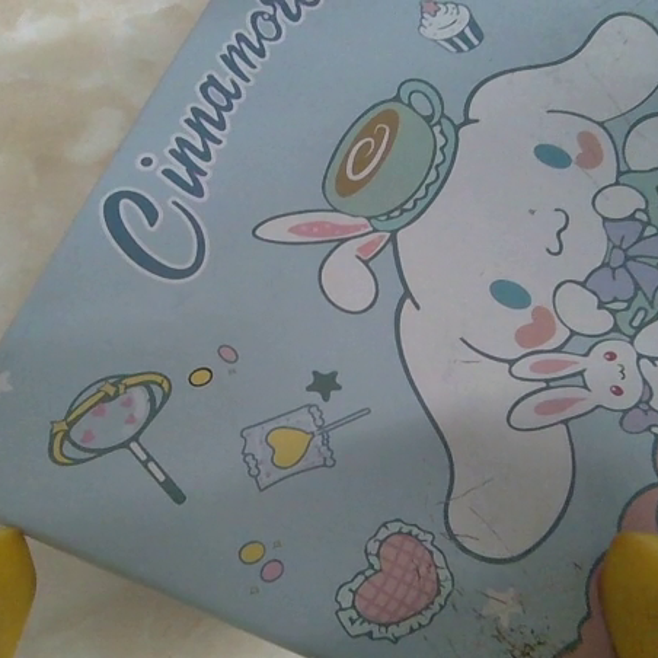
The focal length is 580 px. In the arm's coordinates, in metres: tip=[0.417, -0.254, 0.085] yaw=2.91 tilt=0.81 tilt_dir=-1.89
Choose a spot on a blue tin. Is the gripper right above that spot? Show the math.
Blue tin: pixel (220, 435)
Spot straight below the gripper: (316, 563)
Error right in the image ≈ -0.017 m
Error up in the image ≈ 0.022 m
Image right, in the arm's axes = (cos(yaw), sin(yaw)) = (cos(2.91), sin(2.91)) = (-0.973, 0.230)
Image up, in the arm's axes = (-sin(yaw), cos(yaw)) = (-0.230, -0.973)
Move = error right × image right + error up × image up = -0.017 × (-0.973, 0.230) + 0.022 × (-0.230, -0.973) = (0.011, -0.025) m
New position = tip + move = (0.417, -0.254) + (0.011, -0.025) = (0.428, -0.279) m
Distance to move = √(0.011² + (-0.025)²) = 0.027 m
Lined up (within 0.02 m)? 0.027 ≥ 0.02, so no
